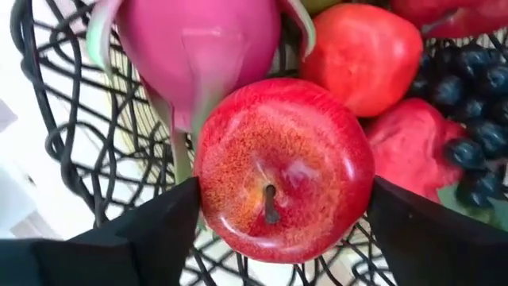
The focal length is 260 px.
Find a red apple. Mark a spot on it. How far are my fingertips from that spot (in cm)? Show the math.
Where the fingertips would meet: at (281, 188), depth ≈ 10.9 cm
Red apple: at (282, 168), depth ≈ 9.3 cm
Ahead = object depth - fingertip depth = 9.3 - 10.9 = -1.6 cm
Right of the fingertips ≈ -0.1 cm
Down from the fingertips ≈ -1.0 cm
Straight-line distance = sqrt(ahead^2 + right^2 + down^2) = sqrt((-1.6)^2 + (-0.1)^2 + (-1.0)^2) = 1.9 cm
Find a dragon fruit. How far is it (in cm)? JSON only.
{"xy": [194, 48], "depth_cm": 11.1}
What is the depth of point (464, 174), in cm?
15.0
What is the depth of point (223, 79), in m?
0.115
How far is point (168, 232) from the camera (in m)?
0.076
